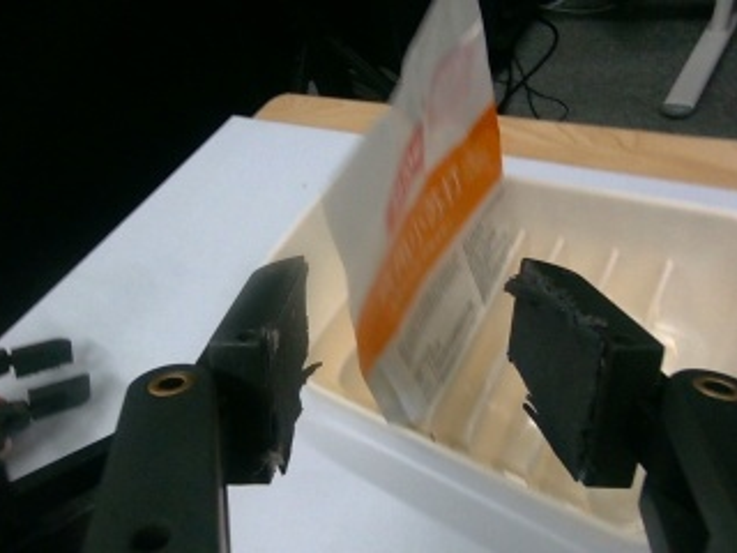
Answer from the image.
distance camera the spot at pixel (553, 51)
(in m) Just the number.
1.694
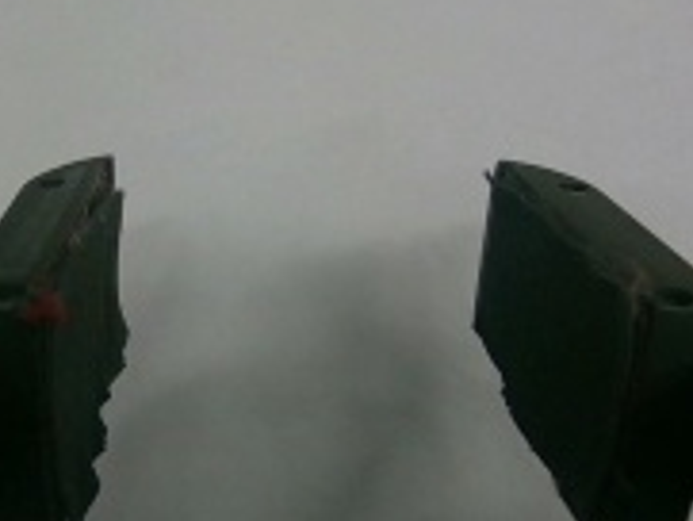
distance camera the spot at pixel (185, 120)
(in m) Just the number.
0.142
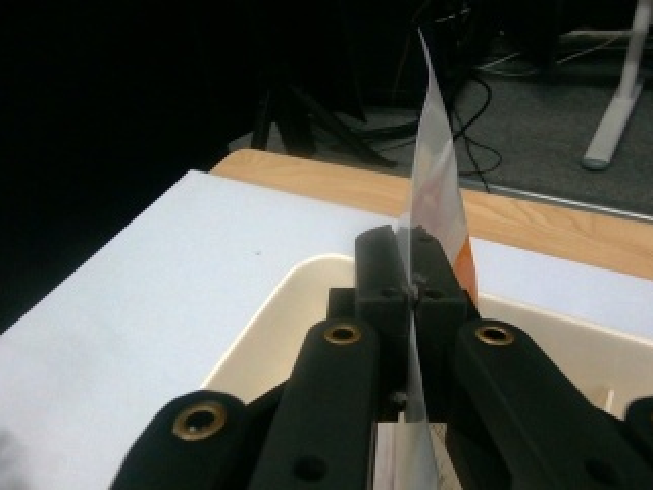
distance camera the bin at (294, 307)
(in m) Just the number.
0.265
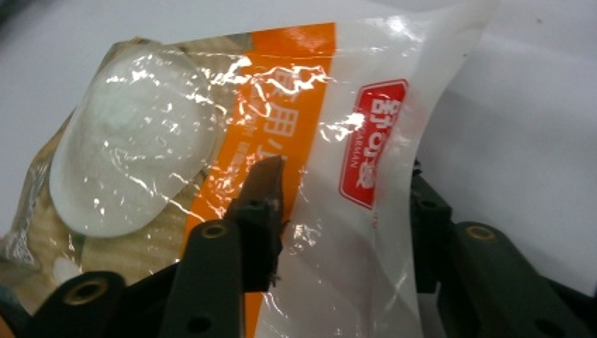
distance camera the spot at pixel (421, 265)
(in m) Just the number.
0.078
